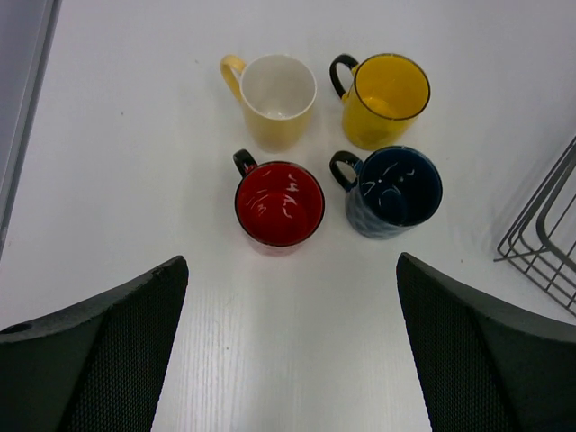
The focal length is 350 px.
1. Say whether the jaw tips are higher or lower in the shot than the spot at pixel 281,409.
Higher.
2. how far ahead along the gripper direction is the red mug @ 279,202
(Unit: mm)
205 millimeters.
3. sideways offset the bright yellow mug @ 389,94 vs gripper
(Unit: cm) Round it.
Right: 12 centimeters.
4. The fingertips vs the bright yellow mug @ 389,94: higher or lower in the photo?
Lower.
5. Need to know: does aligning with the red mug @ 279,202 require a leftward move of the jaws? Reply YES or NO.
YES.
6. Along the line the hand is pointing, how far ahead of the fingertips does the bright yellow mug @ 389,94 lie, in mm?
325 millimeters.
